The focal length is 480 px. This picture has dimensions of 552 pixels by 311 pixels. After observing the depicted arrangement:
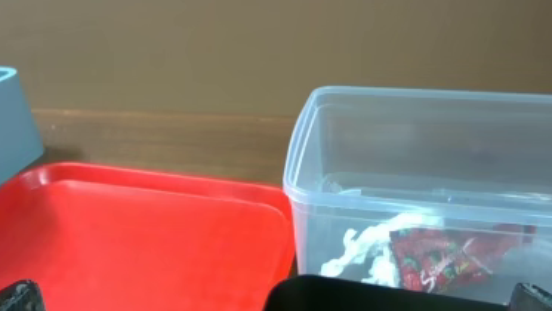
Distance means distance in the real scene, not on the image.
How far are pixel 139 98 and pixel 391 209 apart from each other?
0.467m

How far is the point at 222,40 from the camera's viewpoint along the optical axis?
59.6 centimetres

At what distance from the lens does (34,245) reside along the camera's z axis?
0.409 m

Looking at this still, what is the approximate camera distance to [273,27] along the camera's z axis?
0.579 metres

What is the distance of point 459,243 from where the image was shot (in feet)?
0.910

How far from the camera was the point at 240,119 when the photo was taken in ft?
2.056

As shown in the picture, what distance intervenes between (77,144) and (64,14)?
174 millimetres

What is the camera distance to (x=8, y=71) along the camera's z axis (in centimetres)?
51.9

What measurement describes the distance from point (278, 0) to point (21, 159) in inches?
13.44

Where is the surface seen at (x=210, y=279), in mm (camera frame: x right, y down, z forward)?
(-49, 93, 370)

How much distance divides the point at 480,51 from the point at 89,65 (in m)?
0.498

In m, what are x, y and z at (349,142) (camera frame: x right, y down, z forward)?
(0.069, -0.012, 0.449)

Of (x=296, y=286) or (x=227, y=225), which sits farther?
(x=227, y=225)

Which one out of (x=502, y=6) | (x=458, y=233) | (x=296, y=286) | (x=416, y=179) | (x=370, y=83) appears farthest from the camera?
(x=370, y=83)

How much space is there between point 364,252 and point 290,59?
0.350 m

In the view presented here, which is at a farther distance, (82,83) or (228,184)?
(82,83)

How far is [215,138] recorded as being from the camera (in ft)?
1.909

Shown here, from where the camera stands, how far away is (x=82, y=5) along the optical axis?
1.963ft

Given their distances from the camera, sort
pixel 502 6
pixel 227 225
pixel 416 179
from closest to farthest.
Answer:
pixel 227 225 < pixel 416 179 < pixel 502 6

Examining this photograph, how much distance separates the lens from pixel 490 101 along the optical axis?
0.404 m

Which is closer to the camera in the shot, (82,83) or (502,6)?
(502,6)

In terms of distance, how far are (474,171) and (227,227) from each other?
0.230 m

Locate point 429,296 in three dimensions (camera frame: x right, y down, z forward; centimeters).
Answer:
(9.4, 8.6, 29.7)
